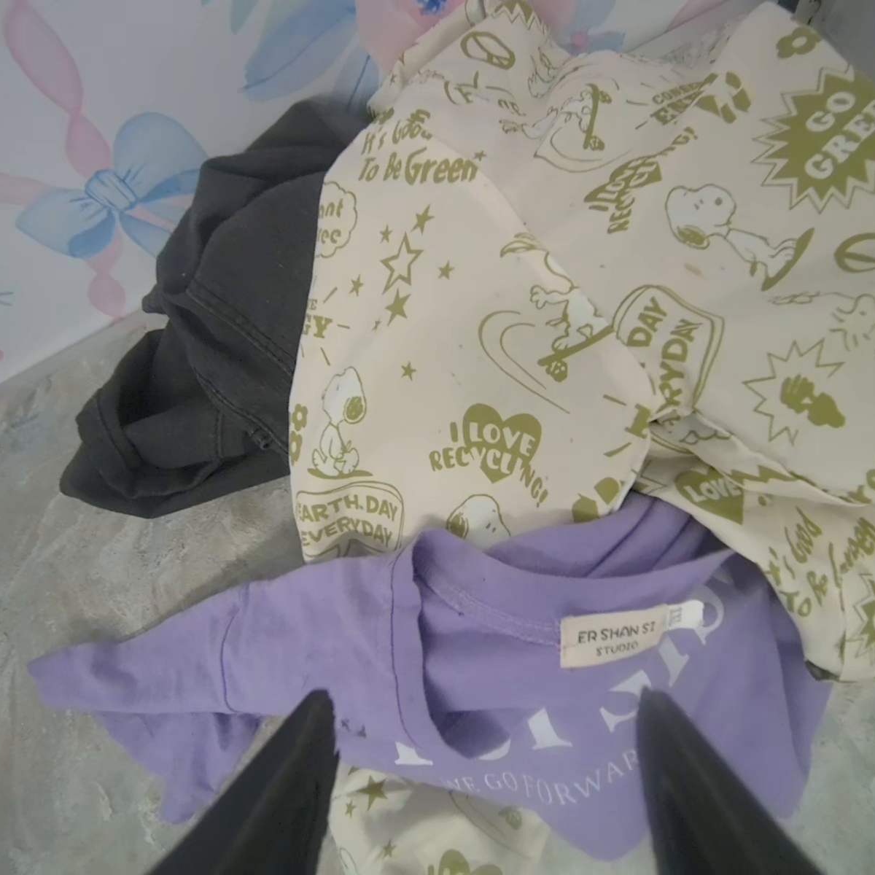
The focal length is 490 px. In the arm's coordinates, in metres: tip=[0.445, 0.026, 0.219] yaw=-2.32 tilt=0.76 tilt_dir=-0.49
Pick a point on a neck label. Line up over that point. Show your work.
Neck label: pixel (611, 633)
Going straight down, the gripper lands at: (537, 652)
Offset right in the picture: about 0.026 m
Offset up in the picture: about 0.006 m
Picture right, in the arm's axes = (cos(yaw), sin(yaw)) = (cos(-2.32), sin(-2.32)) = (-0.681, -0.732)
Picture up, in the arm's axes = (-sin(yaw), cos(yaw)) = (0.732, -0.681)
Move = offset right * picture right + offset up * picture up = 0.026 * (-0.681, -0.732) + 0.006 * (0.732, -0.681) = (-0.013, -0.023) m
Target = tip + move = (0.445, 0.026) + (-0.013, -0.023) = (0.432, 0.003) m
Distance to move = sqrt((-0.013)^2 + (-0.023)^2) = 0.026 m
Lined up before moving (within 0.02 m)? 0.026 >= 0.02, so no
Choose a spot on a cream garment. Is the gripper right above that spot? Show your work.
Cream garment: pixel (580, 250)
Going straight down, the gripper lands at: (537, 652)
Offset right in the picture: about 0.023 m
Offset up in the picture: about 0.139 m
Picture right, in the arm's axes = (cos(yaw), sin(yaw)) = (cos(-2.32), sin(-2.32)) = (-0.681, -0.732)
Picture up, in the arm's axes = (-sin(yaw), cos(yaw)) = (0.732, -0.681)
Move = offset right * picture right + offset up * picture up = 0.023 * (-0.681, -0.732) + 0.139 * (0.732, -0.681) = (0.086, -0.111) m
Target = tip + move = (0.445, 0.026) + (0.086, -0.111) = (0.531, -0.085) m
Distance to move = sqrt(0.086^2 + (-0.111)^2) = 0.140 m
Lined up (within 0.02 m)? 0.140 >= 0.02, so no
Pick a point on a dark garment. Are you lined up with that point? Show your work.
Dark garment: pixel (201, 341)
Going straight down, the gripper lands at: (537, 652)
Offset right in the picture: about -0.186 m
Offset up in the picture: about 0.145 m
Picture right, in the arm's axes = (cos(yaw), sin(yaw)) = (cos(-2.32), sin(-2.32)) = (-0.681, -0.732)
Picture up, in the arm's axes = (-sin(yaw), cos(yaw)) = (0.732, -0.681)
Move = offset right * picture right + offset up * picture up = -0.186 * (-0.681, -0.732) + 0.145 * (0.732, -0.681) = (0.233, 0.037) m
Target = tip + move = (0.445, 0.026) + (0.233, 0.037) = (0.678, 0.063) m
Distance to move = sqrt(0.233^2 + 0.037^2) = 0.236 m
Lined up (within 0.02 m)? 0.236 >= 0.02, so no
